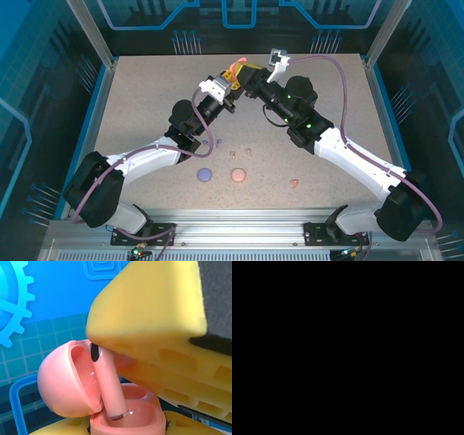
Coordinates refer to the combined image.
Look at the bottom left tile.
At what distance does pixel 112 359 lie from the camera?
7.1 centimetres

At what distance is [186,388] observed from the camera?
0.075 meters

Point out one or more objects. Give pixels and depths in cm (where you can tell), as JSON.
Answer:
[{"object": "open coral charging case", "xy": [128, 427]}, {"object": "coral earbud", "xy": [111, 394], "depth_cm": 6.7}]

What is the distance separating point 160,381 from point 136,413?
1.3cm

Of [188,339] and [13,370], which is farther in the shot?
[13,370]

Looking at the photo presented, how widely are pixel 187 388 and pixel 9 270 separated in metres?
0.501

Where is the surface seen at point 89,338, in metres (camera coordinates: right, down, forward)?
(-0.008, -0.003, 0.072)

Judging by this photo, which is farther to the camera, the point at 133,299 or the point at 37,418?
the point at 37,418

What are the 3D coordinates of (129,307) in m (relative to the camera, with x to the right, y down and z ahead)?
(0.003, -0.009, 0.056)

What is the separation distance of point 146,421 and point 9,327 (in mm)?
475

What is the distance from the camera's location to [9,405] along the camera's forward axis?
49.3 cm

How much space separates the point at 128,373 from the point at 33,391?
1.570 ft

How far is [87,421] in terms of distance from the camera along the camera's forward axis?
0.256 ft

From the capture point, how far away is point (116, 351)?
0.218 feet

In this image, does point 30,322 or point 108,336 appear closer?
point 108,336

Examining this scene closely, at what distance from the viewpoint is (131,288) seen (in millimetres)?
58

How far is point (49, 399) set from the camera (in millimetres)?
69

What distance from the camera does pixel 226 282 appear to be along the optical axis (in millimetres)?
43
